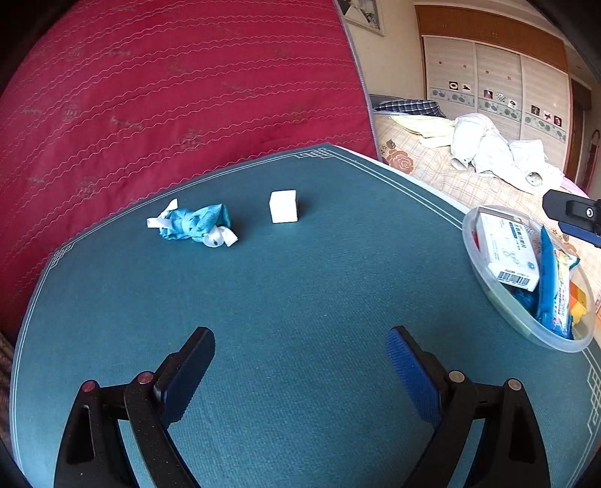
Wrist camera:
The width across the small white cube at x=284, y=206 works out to three centimetres.
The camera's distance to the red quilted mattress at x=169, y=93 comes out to forty centimetres.
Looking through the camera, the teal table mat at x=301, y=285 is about twenty-one centimetres away.
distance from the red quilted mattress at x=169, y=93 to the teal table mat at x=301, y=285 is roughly sixty-one centimetres
